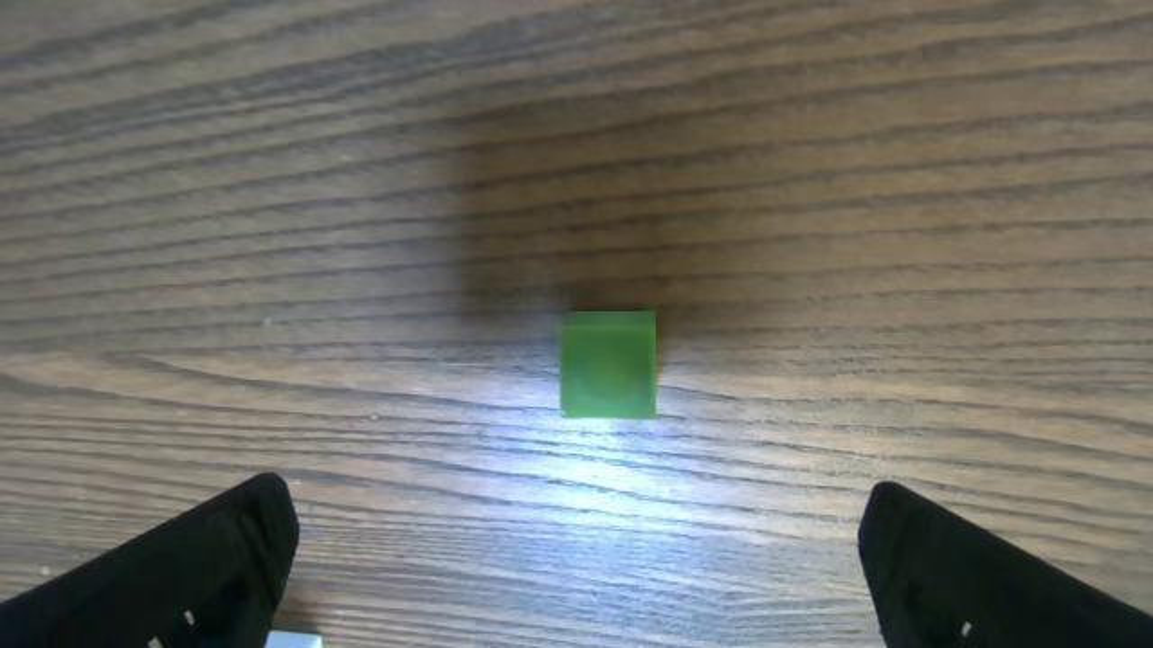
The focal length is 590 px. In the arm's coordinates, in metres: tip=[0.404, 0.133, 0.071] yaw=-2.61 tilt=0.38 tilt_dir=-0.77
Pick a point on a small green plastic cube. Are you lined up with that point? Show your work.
Small green plastic cube: at (608, 364)
Where the gripper would land: (602, 414)
Offset right in the picture ≈ 0.001 m
Offset up in the picture ≈ 0.014 m
Picture right, in the arm's axes = (cos(yaw), sin(yaw)) = (cos(-2.61), sin(-2.61)) = (-0.862, -0.507)
Picture up, in the arm's axes = (-sin(yaw), cos(yaw)) = (0.507, -0.862)
Move = offset right * picture right + offset up * picture up = 0.001 * (-0.862, -0.507) + 0.014 * (0.507, -0.862) = (0.006, -0.013) m
Target = tip + move = (0.404, 0.133) + (0.006, -0.013) = (0.410, 0.120) m
Length of the move = sqrt(0.006^2 + (-0.013)^2) = 0.014 m
Lined up (within 0.02 m)? 0.014 < 0.02, so yes
